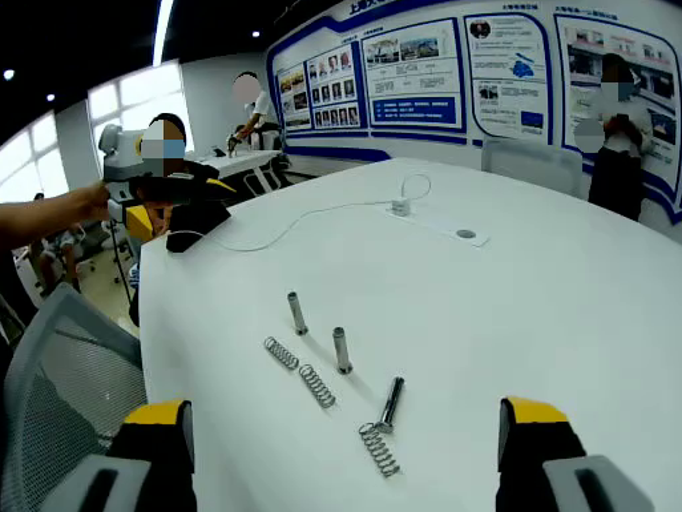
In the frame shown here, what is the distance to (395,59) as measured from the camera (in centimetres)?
219.2

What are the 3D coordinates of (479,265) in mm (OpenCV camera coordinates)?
(226, 13, 421)

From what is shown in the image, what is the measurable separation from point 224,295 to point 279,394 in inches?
9.12

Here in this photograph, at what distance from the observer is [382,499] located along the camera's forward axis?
0.15 meters

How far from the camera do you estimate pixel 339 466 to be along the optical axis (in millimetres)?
186

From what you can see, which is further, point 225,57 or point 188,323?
point 225,57

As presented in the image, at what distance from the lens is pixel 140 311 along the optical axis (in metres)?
0.42

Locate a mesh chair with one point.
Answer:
(65,396)

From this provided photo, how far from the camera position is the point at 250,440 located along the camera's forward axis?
212 millimetres

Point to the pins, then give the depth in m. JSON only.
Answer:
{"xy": [341, 349], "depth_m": 0.261}

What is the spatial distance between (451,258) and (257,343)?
334mm

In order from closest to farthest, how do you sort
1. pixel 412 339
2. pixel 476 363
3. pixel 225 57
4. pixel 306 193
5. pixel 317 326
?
pixel 476 363, pixel 412 339, pixel 317 326, pixel 306 193, pixel 225 57

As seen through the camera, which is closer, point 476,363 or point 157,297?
point 476,363

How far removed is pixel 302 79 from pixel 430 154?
235.9 centimetres

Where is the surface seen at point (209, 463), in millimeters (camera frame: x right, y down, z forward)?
(-126, 191, 187)

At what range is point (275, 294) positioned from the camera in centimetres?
42.1

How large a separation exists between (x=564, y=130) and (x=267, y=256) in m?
2.06

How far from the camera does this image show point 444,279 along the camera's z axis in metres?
0.40

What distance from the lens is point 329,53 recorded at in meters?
2.83
